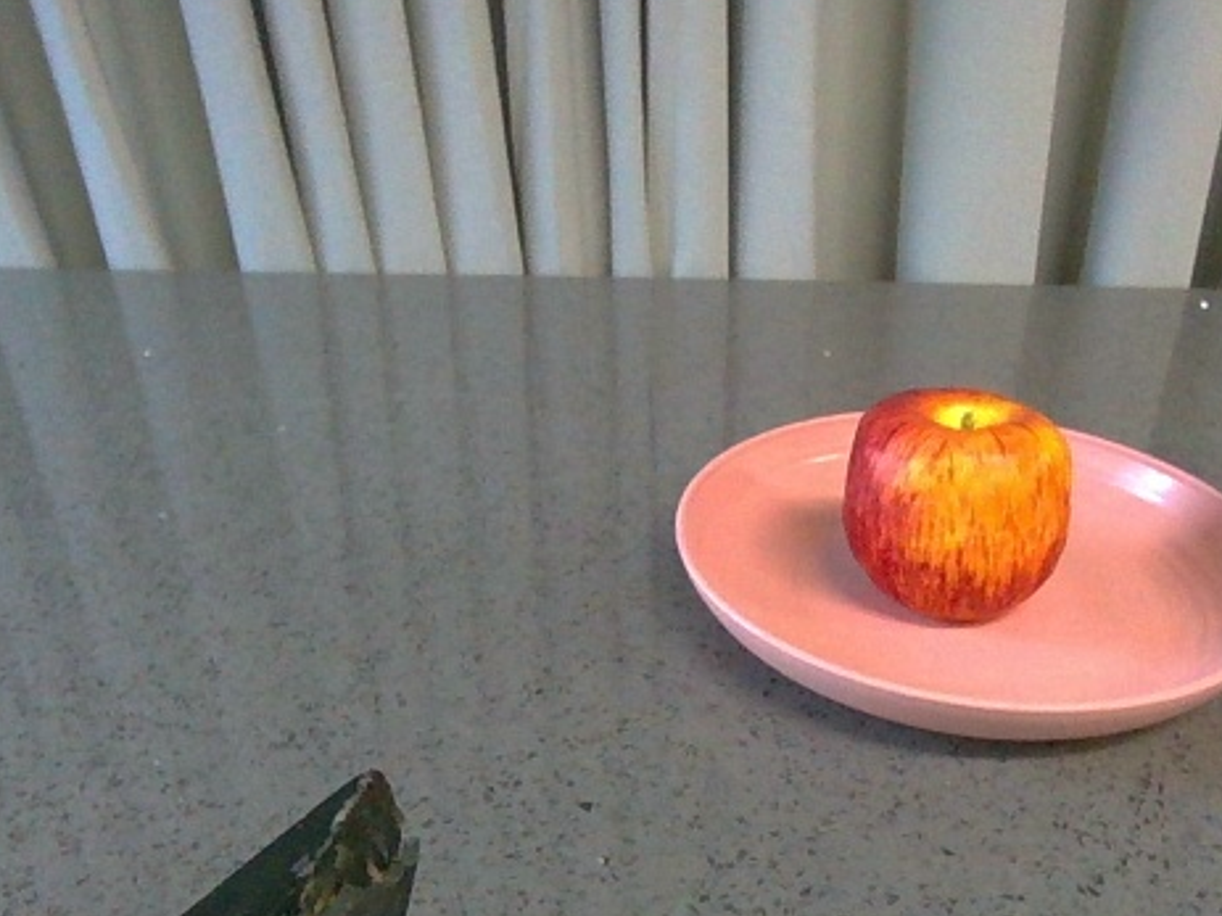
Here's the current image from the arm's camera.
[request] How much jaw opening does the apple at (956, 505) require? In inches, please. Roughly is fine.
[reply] 3in.
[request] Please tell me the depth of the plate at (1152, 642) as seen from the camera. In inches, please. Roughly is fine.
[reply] 13in.
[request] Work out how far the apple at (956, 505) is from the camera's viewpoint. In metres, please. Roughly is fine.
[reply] 0.30m.
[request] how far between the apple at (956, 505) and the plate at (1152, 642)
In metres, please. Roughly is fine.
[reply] 0.08m.
